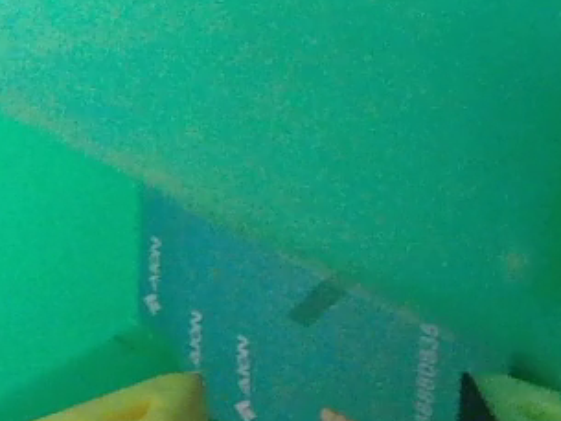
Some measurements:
Between pixel x=420, y=320 and pixel x=48, y=386, how far is it? In centimetres, please. Number only.
8.3
Is the separation between pixel x=48, y=386 and the camera under 20 cm?
Yes
Please identify which of pixel x=78, y=418 and pixel x=251, y=250 is nearest the camera.
pixel x=78, y=418
What's the camera depth reading for pixel x=159, y=230? In centimetres, please. Number only.
14.7
I'm trying to figure out if pixel x=256, y=263 or pixel x=30, y=355 is closer to the camera. Which?
pixel x=256, y=263
